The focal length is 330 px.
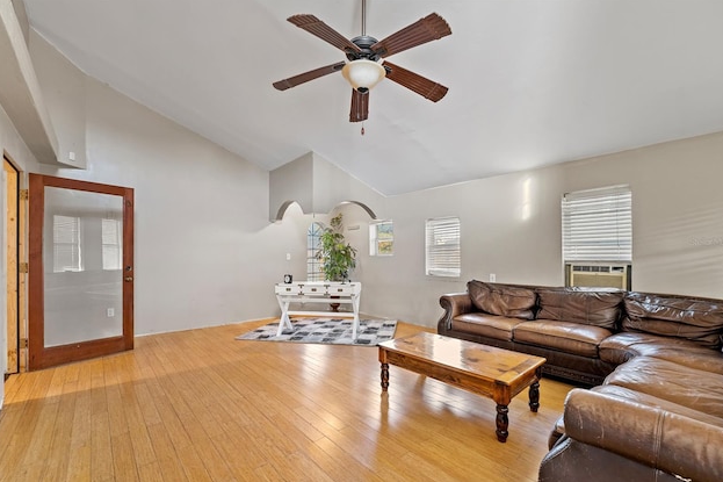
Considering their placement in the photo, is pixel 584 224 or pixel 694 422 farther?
pixel 584 224

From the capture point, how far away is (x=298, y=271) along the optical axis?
6.72 m

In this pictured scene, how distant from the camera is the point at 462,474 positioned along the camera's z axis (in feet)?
6.06

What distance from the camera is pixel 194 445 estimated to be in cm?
213

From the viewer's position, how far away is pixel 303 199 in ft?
17.5

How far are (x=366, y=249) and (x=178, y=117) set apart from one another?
12.9 feet

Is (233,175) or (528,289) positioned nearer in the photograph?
(528,289)

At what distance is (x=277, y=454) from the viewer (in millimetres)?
2027

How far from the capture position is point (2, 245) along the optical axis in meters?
2.76

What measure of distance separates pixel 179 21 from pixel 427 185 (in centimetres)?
372

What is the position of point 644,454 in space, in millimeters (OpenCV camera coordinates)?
(1037, 782, 1202)

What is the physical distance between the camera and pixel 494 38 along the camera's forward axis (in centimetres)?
262

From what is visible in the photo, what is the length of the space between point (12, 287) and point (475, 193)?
5.61 metres

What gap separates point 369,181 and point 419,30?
3.79 m

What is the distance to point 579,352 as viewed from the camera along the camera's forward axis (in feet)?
9.59

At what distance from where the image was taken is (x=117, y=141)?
4759mm

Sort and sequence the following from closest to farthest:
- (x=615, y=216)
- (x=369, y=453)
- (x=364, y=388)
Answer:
1. (x=369, y=453)
2. (x=364, y=388)
3. (x=615, y=216)

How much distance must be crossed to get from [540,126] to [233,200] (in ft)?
16.0

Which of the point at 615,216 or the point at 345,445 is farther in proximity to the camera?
the point at 615,216

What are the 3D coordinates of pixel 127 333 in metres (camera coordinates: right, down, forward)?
(-3.02, 1.19, 4.19)

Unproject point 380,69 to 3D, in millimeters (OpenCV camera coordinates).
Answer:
(119, -1109, 2110)

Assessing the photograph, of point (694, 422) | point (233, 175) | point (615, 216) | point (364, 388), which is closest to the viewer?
point (694, 422)

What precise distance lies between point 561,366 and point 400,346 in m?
1.54
